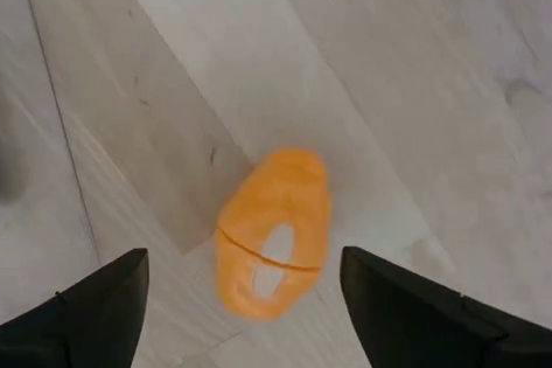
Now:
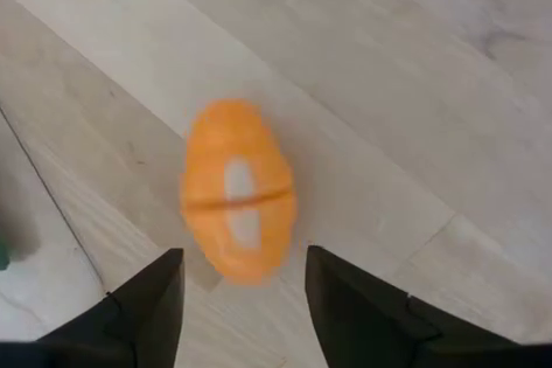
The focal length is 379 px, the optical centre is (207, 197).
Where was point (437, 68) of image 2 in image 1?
[463, 98]
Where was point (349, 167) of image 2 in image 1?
[357, 168]
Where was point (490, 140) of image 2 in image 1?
[482, 176]
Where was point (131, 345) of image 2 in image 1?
on the gripper
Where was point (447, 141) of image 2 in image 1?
[448, 168]
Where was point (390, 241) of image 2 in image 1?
[370, 244]
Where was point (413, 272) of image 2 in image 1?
hidden
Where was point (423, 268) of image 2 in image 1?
hidden
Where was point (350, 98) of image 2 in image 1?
[380, 102]
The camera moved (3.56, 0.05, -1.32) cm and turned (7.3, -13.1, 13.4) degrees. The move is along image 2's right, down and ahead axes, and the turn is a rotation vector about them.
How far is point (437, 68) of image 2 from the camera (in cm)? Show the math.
Same point in image 1: (463, 98)
Lens distortion: small
With the camera's turn undone = (463, 98) rotated by (-7.3, 13.1, -13.4) degrees = (568, 57)
Shift in x = 568 − 437 = 131 px
Pixels from centre = 568 − 207 = 361 px
Depth = (focal length × move right − pixels from centre × move ahead) ÷ shift = (379 × 3.56 − 361 × (-1.32)) ÷ 131 = (1349.24 − (-476.52)) ÷ 131 = 1825.76 ÷ 131 = 13.9 cm
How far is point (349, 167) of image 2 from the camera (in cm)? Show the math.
Same point in image 1: (357, 168)
Lens distortion: small
With the camera's turn undone = (357, 168) rotated by (-7.3, 13.1, -13.4) degrees = (460, 167)
Shift in x = 460 − 349 = 111 px
Pixels from centre = 460 − 207 = 253 px
Depth = (focal length × move right − pixels from centre × move ahead) ÷ shift = (379 × 3.56 − 253 × (-1.32)) ÷ 111 = (1349.24 − (-333.96)) ÷ 111 = 1683.2 ÷ 111 = 15.2 cm
